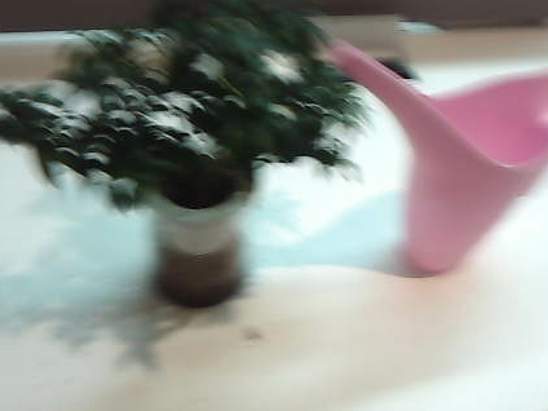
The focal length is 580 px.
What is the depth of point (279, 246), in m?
0.676
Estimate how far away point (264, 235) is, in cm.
68.4
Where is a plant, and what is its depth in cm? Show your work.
Position in the image: (172, 106)
Opposite edges: (86, 177), (316, 29)
Apparent span = sqrt((316 - 86)**2 + (177 - 29)**2) = 274 px
Real span ~ 19.6 cm
Distance = focal length * real span / apparent span = 580 * 19.6 / 274 = 41.5 cm
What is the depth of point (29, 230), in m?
0.646
